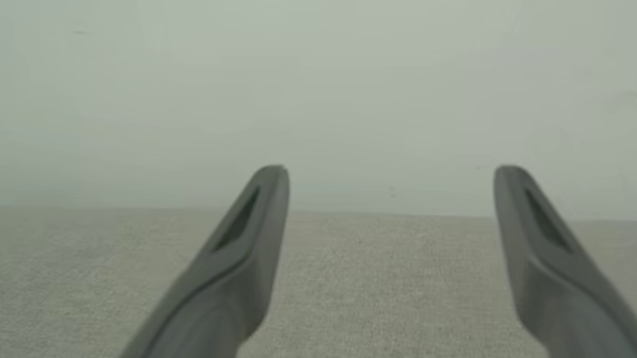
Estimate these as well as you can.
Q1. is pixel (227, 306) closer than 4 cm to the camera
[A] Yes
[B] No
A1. B

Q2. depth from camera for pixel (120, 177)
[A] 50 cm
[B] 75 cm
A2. B

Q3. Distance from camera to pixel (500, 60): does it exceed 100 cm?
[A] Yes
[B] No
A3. B

